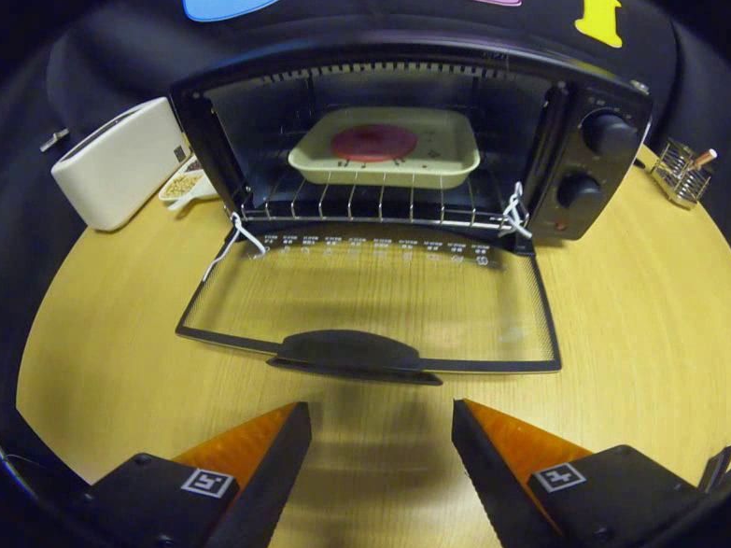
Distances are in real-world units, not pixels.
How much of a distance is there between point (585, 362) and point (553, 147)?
0.18 meters

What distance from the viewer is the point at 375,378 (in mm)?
196

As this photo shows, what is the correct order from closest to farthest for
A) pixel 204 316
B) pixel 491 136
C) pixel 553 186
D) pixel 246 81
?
pixel 246 81 < pixel 553 186 < pixel 204 316 < pixel 491 136

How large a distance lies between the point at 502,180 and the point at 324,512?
1.102 feet

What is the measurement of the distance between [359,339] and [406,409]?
0.207ft

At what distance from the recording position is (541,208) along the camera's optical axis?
0.21 m

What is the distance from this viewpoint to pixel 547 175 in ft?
0.60

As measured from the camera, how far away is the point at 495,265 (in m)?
0.24

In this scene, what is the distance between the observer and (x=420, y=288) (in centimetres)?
23.8

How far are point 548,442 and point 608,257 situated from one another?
0.25m

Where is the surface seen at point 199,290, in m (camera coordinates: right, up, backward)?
(-0.155, -0.016, -0.256)

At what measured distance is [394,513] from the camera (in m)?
0.14

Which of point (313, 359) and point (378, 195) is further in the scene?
point (378, 195)

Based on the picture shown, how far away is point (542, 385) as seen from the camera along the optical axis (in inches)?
7.10

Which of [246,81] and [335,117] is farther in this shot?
[335,117]

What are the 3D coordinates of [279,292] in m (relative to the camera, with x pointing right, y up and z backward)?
(-0.072, -0.017, -0.248)

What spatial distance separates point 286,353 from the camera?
198mm

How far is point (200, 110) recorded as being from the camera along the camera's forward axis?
172mm

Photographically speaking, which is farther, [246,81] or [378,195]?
[378,195]

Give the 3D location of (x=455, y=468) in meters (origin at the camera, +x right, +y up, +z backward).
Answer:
(0.057, -0.142, -0.152)

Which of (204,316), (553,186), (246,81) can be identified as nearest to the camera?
(246,81)

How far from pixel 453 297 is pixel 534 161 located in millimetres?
135

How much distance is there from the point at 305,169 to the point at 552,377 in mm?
253
